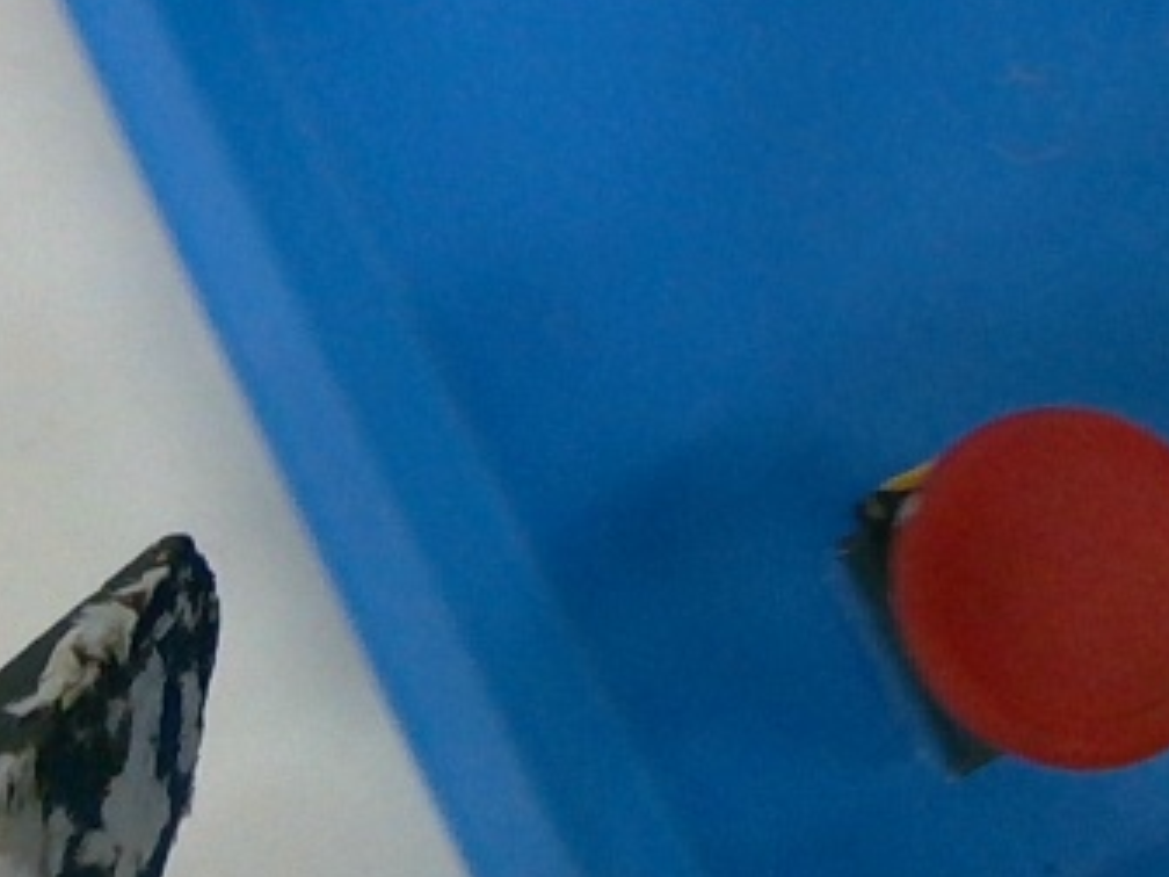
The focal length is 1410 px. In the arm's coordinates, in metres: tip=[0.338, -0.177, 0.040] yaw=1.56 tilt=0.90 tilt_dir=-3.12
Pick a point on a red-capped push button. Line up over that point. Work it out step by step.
Red-capped push button: at (1069, 589)
Going straight down, the gripper lands at: (786, 698)
Offset right in the picture ≈ 0.028 m
Offset up in the picture ≈ 0.005 m
Picture right, in the arm's axes = (cos(yaw), sin(yaw)) = (cos(1.56), sin(1.56)) = (0.011, 1.000)
Picture up, in the arm's axes = (-sin(yaw), cos(yaw)) = (-1.000, 0.011)
Move = offset right × picture right + offset up × picture up = 0.028 × (0.011, 1.000) + 0.005 × (-1.000, 0.011) = (-0.005, 0.028) m
Goal = tip + move = (0.338, -0.177) + (-0.005, 0.028) = (0.333, -0.149) m
Distance to move = √((-0.005)² + 0.028²) = 0.028 m
Lined up already (within 0.02 m)? 0.028 ≥ 0.02, so no
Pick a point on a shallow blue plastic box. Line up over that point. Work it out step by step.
Shallow blue plastic box: at (415, 405)
Going straight down, the gripper lands at: (786, 698)
Offset right in the picture ≈ -0.058 m
Offset up in the picture ≈ 0.046 m
Picture right, in the arm's axes = (cos(yaw), sin(yaw)) = (cos(1.56), sin(1.56)) = (0.011, 1.000)
Picture up, in the arm's axes = (-sin(yaw), cos(yaw)) = (-1.000, 0.011)
Move = offset right × picture right + offset up × picture up = -0.058 × (0.011, 1.000) + 0.046 × (-1.000, 0.011) = (-0.047, -0.057) m
Goal = tip + move = (0.338, -0.177) + (-0.047, -0.057) = (0.291, -0.234) m
Distance to move = √((-0.047)² + (-0.057)²) = 0.074 m
Lined up already (within 0.02 m)? 0.074 ≥ 0.02, so no
